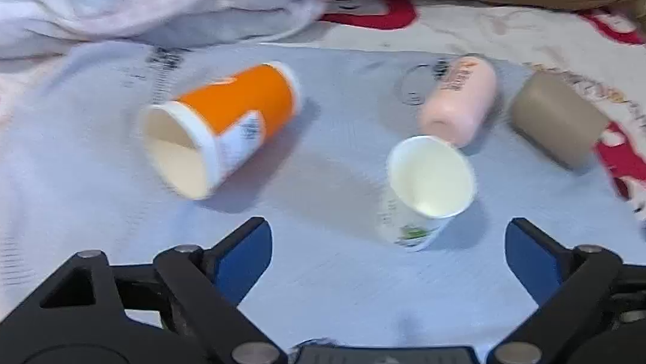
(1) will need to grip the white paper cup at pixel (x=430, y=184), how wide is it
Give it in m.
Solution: around 0.065 metres
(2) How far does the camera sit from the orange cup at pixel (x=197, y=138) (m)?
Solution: around 0.300 metres
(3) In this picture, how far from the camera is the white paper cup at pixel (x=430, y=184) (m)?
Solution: around 0.329 metres
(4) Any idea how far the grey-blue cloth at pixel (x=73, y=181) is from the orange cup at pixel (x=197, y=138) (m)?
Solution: around 0.147 metres
